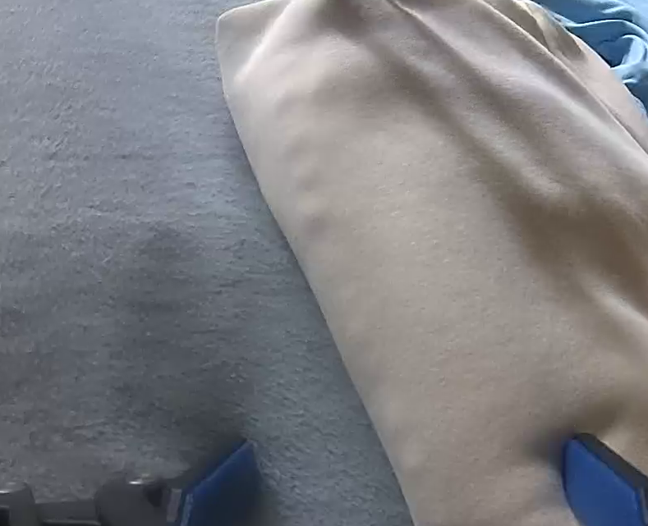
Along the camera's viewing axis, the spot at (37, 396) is thirteen centimetres out.
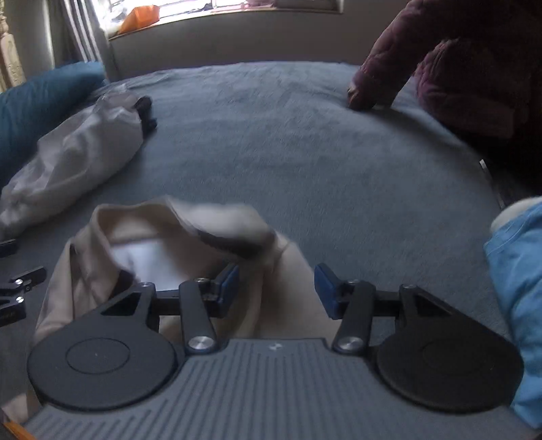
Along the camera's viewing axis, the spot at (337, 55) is one hundred nine centimetres out.
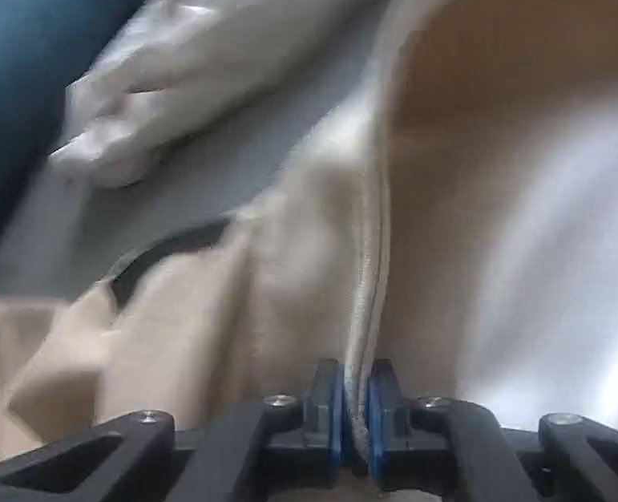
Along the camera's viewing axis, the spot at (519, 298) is fourteen centimetres out.
